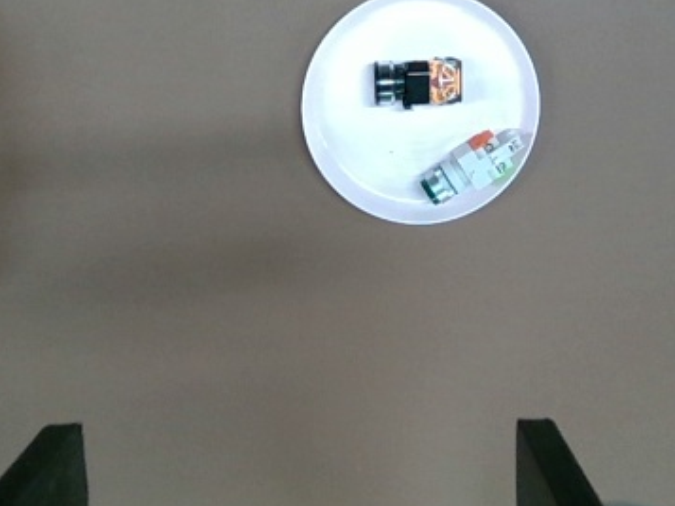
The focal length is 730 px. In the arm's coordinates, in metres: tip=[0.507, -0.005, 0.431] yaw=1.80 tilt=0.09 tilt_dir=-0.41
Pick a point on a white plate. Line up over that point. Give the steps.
White plate: at (371, 148)
Where the gripper would land: (360, 140)
Error right in the image ≈ 0.009 m
Error up in the image ≈ -0.006 m
Image right, in the arm's axes = (cos(yaw), sin(yaw)) = (cos(1.80), sin(1.80)) = (-0.227, 0.974)
Image up, in the arm's axes = (-sin(yaw), cos(yaw)) = (-0.974, -0.227)
Move = error right × image right + error up × image up = 0.009 × (-0.227, 0.974) + (-0.006) × (-0.974, -0.227) = (0.004, 0.010) m
Target = tip + move = (0.507, -0.005) + (0.004, 0.010) = (0.511, 0.005) m
Length of the move = √(0.004² + 0.010²) = 0.011 m
Lined up before moving (within 0.02 m)? 0.011 < 0.02, so yes
